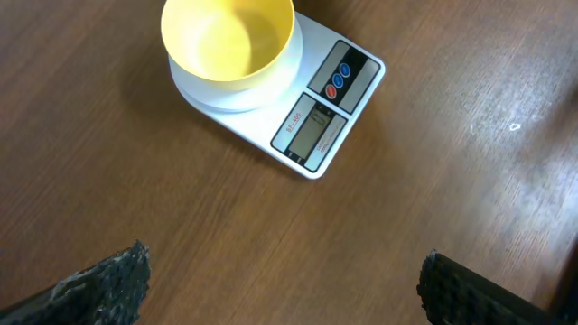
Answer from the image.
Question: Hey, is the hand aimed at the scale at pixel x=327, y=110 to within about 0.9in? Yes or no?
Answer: No.

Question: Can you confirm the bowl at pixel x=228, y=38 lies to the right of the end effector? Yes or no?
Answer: No.

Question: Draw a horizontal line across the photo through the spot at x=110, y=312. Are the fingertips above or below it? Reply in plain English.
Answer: In the photo, the fingertips are above the spot at x=110, y=312.

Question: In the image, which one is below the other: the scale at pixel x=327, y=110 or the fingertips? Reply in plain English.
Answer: The fingertips appear below the scale at pixel x=327, y=110 in the image.

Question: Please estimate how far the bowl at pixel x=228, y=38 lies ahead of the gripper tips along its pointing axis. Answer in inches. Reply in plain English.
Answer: Looking down the gripper's axis, the fingertips are behind the bowl at pixel x=228, y=38 by 10.1in.

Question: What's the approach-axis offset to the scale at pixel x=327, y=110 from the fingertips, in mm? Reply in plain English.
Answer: The remaining forward travel before the fingers are even with the scale at pixel x=327, y=110 is 229mm.

